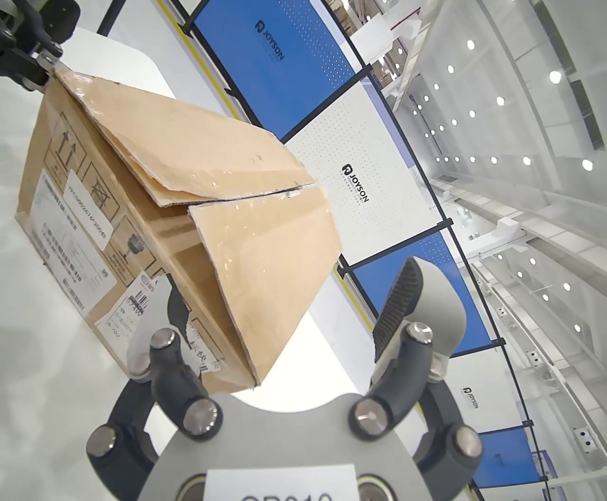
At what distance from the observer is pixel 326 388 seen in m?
0.466

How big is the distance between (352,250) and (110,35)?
8.363ft

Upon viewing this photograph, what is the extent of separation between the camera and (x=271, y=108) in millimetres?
2270

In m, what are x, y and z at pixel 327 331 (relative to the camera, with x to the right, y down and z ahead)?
(0.201, 0.661, 1.776)

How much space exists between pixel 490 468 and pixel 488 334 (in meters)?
2.502

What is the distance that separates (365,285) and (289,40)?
2551 mm

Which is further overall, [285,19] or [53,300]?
[285,19]

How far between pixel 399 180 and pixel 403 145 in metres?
0.315

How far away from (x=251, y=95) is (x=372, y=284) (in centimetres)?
239.7

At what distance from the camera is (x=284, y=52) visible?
2.036 m

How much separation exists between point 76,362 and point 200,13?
3173mm

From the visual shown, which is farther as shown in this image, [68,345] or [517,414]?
[517,414]

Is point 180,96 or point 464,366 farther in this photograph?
point 464,366

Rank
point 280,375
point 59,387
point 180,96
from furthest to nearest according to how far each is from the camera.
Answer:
point 180,96
point 280,375
point 59,387

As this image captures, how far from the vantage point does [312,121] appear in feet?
7.223

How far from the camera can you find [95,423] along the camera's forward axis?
0.188 metres

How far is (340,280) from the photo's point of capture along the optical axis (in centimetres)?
240.4

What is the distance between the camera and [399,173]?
6.999 feet

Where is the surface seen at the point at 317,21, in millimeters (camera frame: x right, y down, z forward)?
(130, -1930, 1866)

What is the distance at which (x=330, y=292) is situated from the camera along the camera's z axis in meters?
2.084

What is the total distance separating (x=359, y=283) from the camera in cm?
267.3

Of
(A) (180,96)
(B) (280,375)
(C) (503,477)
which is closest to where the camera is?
(B) (280,375)

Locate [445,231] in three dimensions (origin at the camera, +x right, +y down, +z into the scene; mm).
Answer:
(1380, -137, 2194)
